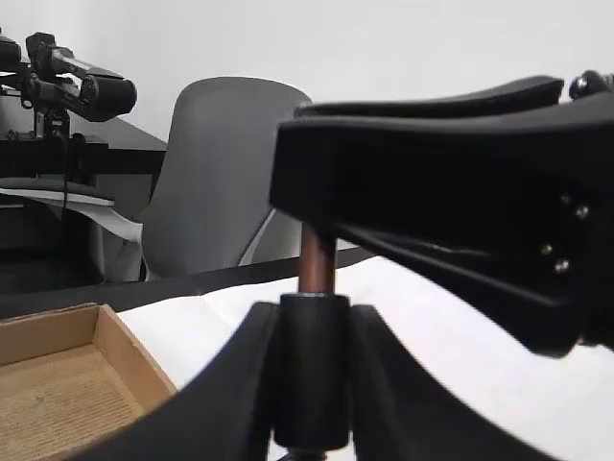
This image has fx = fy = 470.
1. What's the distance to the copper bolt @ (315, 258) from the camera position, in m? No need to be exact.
0.12 m or so.
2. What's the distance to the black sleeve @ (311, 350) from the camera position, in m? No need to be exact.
0.11 m or so.
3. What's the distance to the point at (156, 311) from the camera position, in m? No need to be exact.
0.53 m or so.
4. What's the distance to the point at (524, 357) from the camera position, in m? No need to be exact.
0.57 m or so.
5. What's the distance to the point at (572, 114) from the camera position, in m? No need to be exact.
0.09 m or so.
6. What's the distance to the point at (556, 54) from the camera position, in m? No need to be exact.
0.61 m or so.
